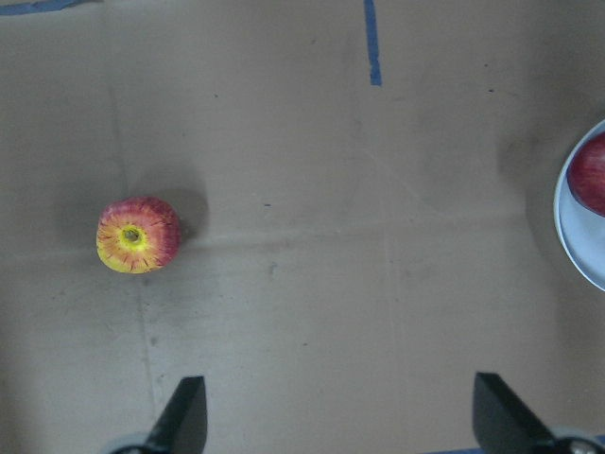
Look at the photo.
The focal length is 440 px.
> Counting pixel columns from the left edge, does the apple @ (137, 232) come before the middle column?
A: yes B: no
A
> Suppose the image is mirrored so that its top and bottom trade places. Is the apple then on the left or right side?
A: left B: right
A
